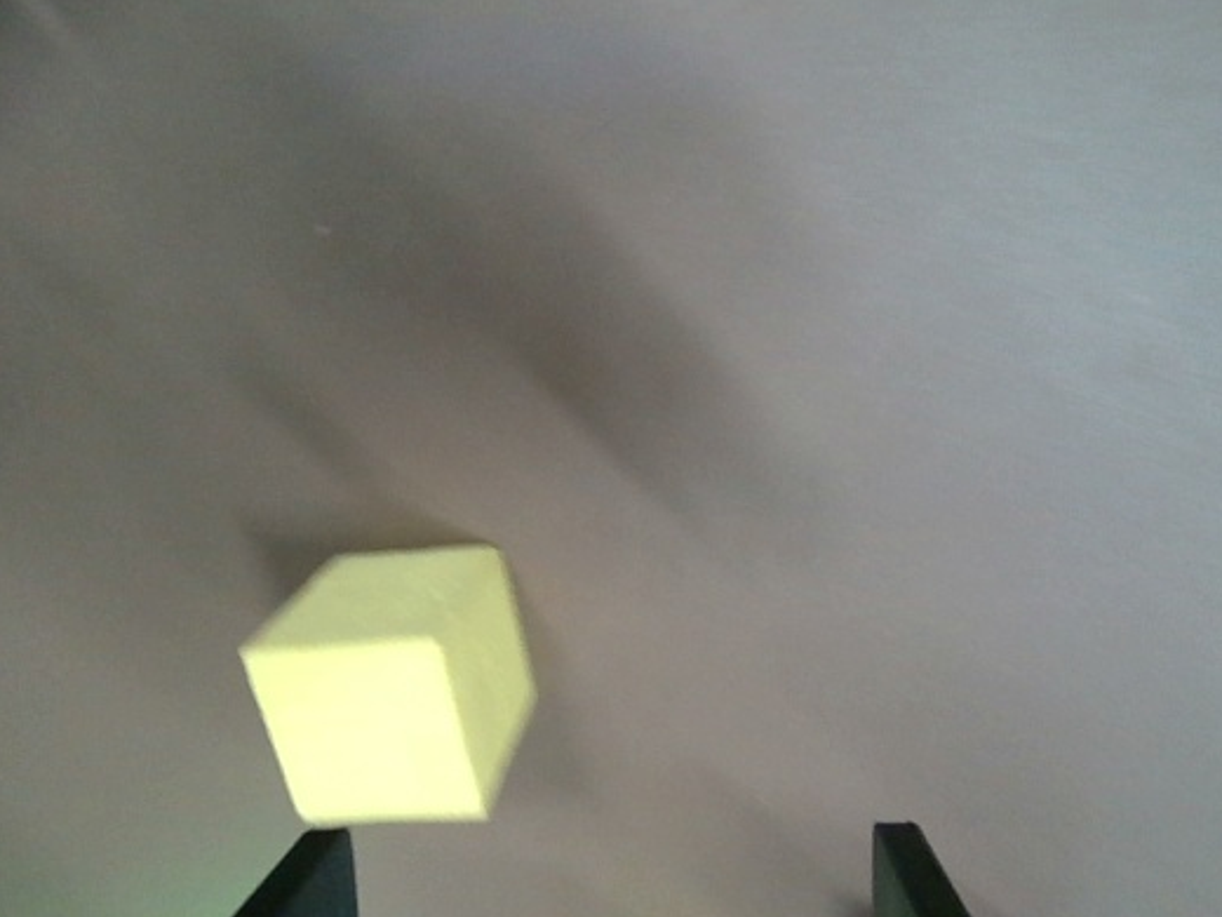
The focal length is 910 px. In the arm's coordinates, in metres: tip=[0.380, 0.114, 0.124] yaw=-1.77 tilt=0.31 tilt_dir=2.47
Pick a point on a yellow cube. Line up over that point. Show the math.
Yellow cube: at (391, 680)
Where the gripper would land: (696, 535)
Gap right in the image ≈ -0.075 m
Gap up in the image ≈ -0.018 m
Image right, in the arm's axes = (cos(yaw), sin(yaw)) = (cos(-1.77), sin(-1.77)) = (-0.198, -0.980)
Image up, in the arm's axes = (-sin(yaw), cos(yaw)) = (0.980, -0.198)
Move = gap right * image right + gap up * image up = -0.075 * (-0.198, -0.980) + (-0.018) * (0.980, -0.198) = (-0.003, 0.077) m
Goal = tip + move = (0.380, 0.114) + (-0.003, 0.077) = (0.377, 0.191) m
Distance to move = sqrt((-0.003)^2 + 0.077^2) = 0.077 m
Lined up to begin with (within 0.02 m)? 0.077 >= 0.02, so no
